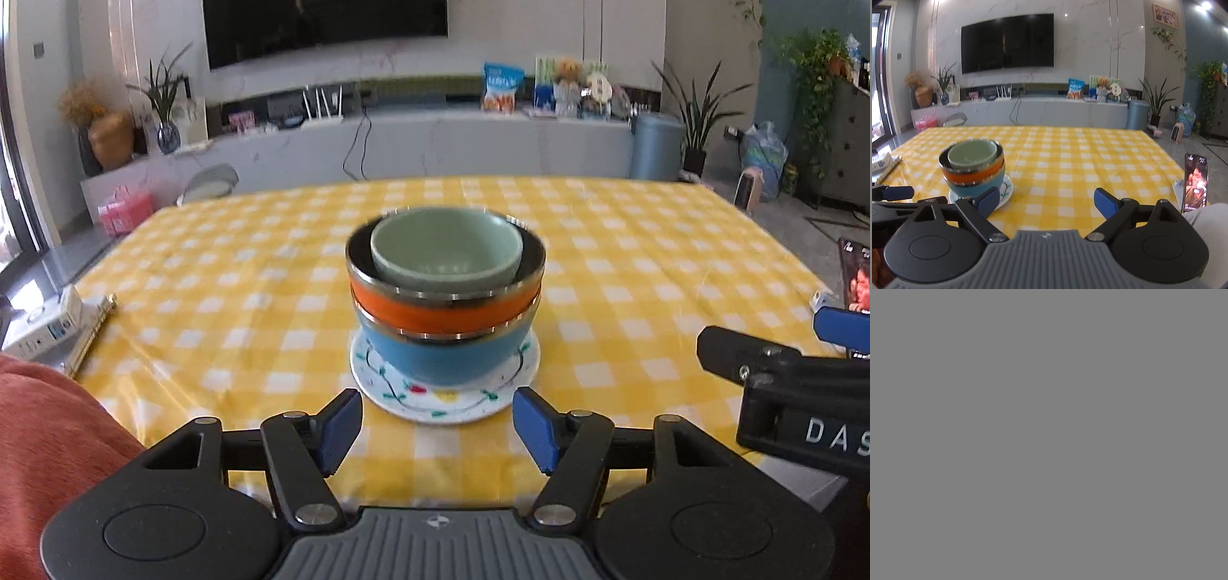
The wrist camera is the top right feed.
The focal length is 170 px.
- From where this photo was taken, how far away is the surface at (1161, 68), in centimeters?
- 162.4 centimeters
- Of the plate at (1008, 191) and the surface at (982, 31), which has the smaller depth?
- The plate at (1008, 191)
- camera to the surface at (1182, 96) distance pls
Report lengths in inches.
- 67.8 inches
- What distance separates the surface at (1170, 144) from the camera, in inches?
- 58.6 inches
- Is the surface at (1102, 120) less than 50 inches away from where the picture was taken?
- No
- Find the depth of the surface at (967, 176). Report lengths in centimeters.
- 21.0 centimeters
